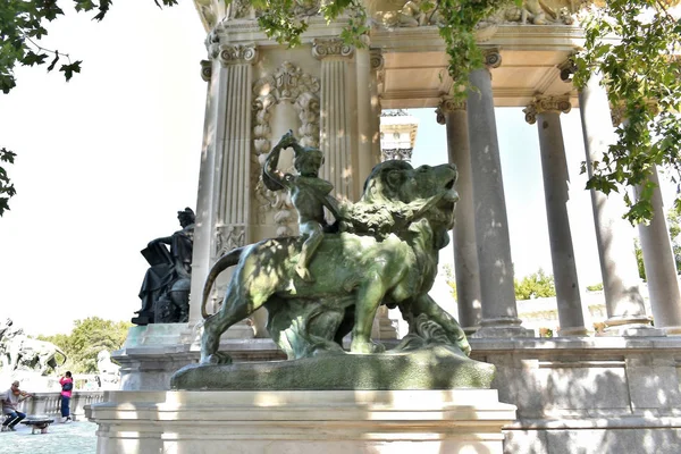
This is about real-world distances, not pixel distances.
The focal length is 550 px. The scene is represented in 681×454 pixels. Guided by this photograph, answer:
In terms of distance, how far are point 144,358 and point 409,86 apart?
1113 cm

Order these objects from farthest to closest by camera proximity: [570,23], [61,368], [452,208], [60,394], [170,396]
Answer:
[61,368]
[60,394]
[570,23]
[452,208]
[170,396]

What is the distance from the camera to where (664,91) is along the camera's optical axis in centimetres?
918

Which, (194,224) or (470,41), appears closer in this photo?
(470,41)

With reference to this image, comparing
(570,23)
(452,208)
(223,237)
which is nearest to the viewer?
(452,208)

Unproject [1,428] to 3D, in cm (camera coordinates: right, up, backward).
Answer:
(-1081, -643, -1761)

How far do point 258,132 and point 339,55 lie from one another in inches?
98.3

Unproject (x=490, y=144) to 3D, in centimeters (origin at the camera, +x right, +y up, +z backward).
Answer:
(345, 189, -1267)

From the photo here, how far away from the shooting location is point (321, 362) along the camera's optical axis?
4.77 m

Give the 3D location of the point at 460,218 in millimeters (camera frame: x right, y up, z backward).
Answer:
(3418, 243, -15750)

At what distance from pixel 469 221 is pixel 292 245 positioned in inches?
431

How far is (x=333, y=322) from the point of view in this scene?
5270 mm

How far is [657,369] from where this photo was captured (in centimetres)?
994

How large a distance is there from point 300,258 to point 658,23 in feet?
25.3

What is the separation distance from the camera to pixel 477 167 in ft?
41.1

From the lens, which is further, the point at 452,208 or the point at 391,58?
the point at 391,58

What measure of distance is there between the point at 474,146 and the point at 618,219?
3546mm

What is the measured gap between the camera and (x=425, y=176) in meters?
5.49

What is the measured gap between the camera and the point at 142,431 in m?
4.75

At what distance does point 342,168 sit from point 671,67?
19.4 feet

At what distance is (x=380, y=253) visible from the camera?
5.18 m

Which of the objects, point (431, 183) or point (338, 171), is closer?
point (431, 183)

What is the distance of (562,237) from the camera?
16.1 meters
